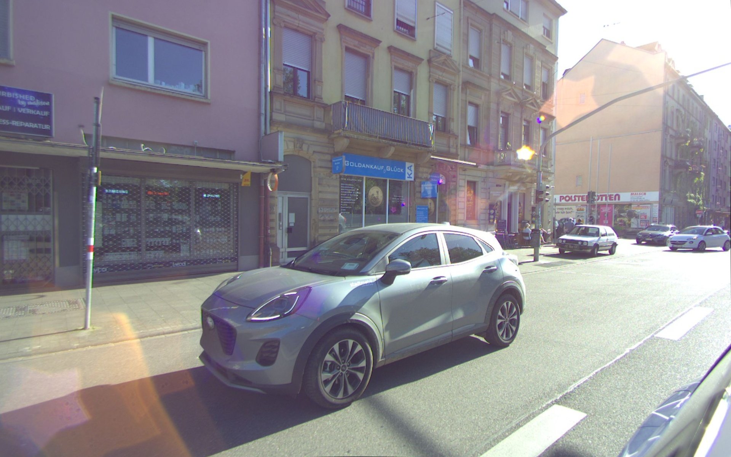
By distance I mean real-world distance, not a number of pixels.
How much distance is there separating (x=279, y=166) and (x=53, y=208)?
200 inches

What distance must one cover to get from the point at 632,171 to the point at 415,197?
3971 centimetres

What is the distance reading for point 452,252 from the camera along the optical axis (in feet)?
14.1

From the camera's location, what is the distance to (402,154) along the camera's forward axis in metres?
15.2

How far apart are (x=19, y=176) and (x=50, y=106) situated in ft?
6.60

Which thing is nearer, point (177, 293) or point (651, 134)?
point (177, 293)

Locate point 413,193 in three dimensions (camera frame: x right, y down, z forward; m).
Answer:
(2.18, -1.23, 15.72)

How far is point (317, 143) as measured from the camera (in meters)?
12.5

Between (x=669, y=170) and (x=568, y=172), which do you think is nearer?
(x=669, y=170)

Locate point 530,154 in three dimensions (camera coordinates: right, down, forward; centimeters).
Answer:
(888, -348, 1973)

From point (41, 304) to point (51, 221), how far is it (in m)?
2.57

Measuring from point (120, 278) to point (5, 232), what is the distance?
90.4 inches

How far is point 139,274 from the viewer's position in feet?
30.4

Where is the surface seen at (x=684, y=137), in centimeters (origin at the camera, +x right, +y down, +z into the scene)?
(3751, -963, 4375)

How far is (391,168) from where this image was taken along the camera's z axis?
14.7 metres

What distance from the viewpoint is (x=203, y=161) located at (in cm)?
935

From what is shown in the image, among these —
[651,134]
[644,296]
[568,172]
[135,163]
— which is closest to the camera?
[644,296]

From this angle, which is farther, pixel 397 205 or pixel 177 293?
pixel 397 205

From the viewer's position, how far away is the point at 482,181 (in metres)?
18.7

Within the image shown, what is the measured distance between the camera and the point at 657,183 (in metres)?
40.9

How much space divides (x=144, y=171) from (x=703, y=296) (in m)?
12.6

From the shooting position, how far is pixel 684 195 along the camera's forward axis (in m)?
45.6

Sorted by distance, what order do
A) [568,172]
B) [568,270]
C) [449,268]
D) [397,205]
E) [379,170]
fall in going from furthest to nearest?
[568,172] → [397,205] → [379,170] → [568,270] → [449,268]
